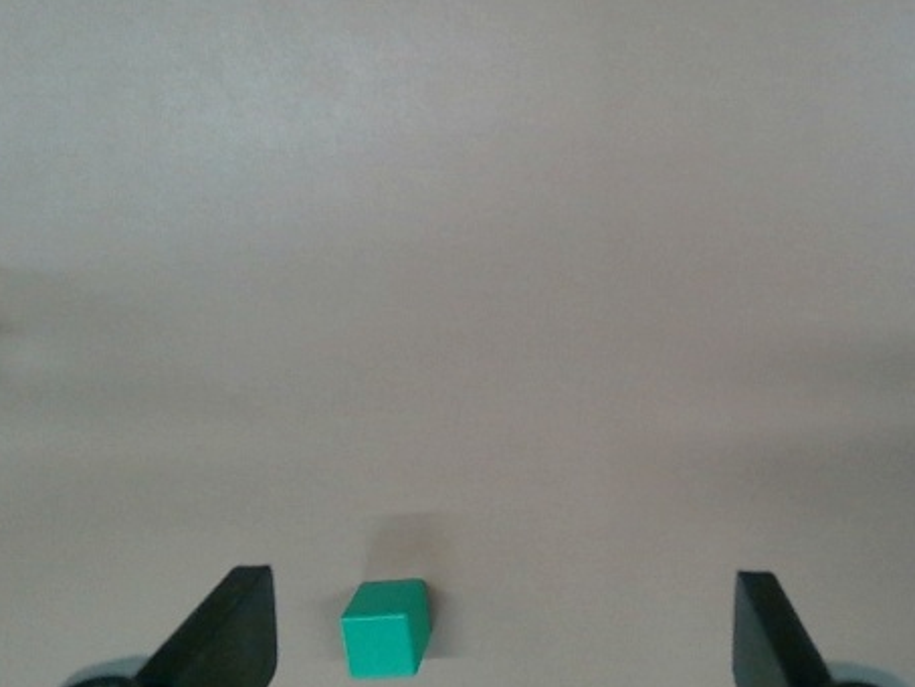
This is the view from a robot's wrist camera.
Edge to edge, the green cube spans 0.063 m.
The range from the camera to the green cube is 0.546 m.
